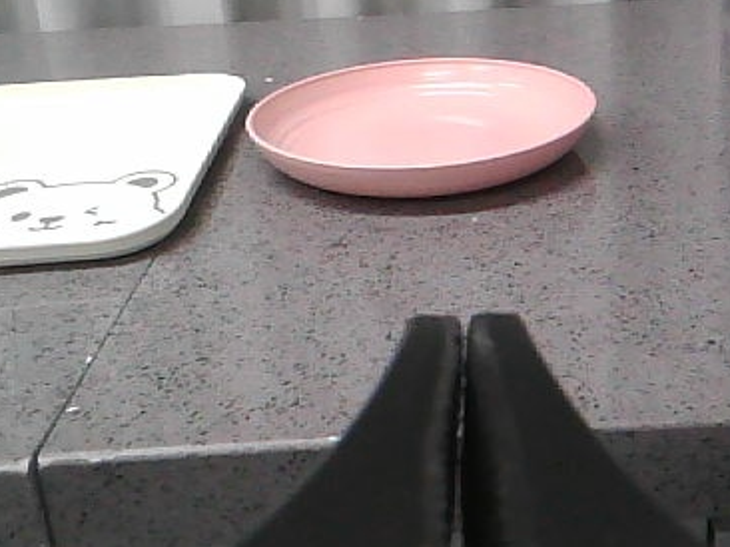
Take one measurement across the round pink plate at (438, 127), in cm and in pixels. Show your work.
Actual size ≈ 18.2 cm
Edges: (248, 127), (583, 127)
Size in pixels = 583 - 248 = 335 px
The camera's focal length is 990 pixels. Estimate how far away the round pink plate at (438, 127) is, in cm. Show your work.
Distance from the camera = focal length × actual size / size in pixels = 990 × 18.2 / 335 = 53.8 cm
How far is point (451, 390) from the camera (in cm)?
9.7
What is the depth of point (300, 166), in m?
0.488
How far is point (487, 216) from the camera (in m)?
0.477
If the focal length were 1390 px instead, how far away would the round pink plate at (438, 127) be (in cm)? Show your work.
Distance from the camera = focal length × actual size / size in pixels = 1390 × 18.2 / 335 = 75.5 cm
